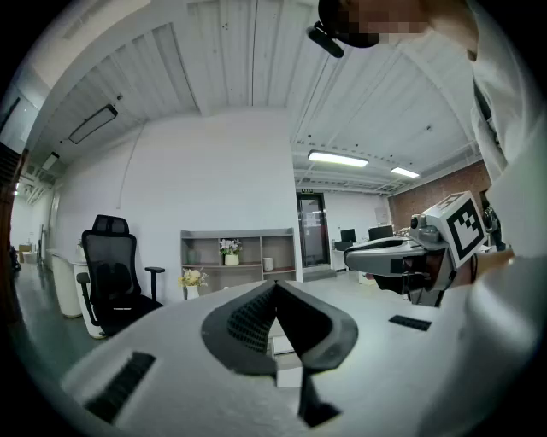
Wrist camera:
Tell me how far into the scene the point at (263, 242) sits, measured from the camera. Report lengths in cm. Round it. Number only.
106
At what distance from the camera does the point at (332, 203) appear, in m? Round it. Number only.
4.11
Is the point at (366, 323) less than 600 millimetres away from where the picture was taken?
no
